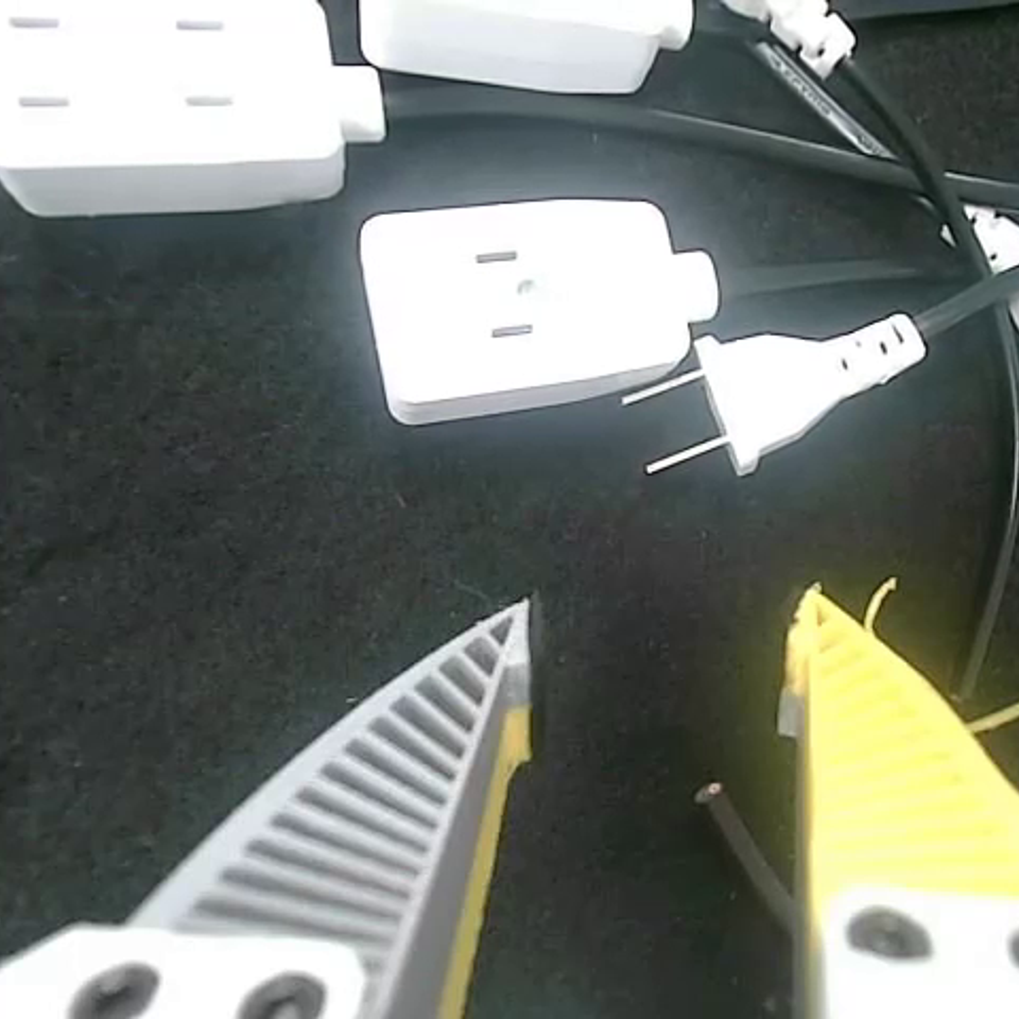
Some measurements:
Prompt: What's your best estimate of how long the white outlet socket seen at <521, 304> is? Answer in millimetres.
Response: 56 mm

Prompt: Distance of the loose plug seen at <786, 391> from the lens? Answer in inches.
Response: 6.5 in

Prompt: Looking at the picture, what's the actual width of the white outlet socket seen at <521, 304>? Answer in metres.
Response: 0.032 m

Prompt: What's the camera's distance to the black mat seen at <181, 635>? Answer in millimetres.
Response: 154 mm

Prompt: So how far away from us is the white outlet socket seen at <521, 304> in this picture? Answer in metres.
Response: 0.150 m

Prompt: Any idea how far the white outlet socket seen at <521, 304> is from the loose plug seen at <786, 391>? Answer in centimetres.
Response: 4.7 cm

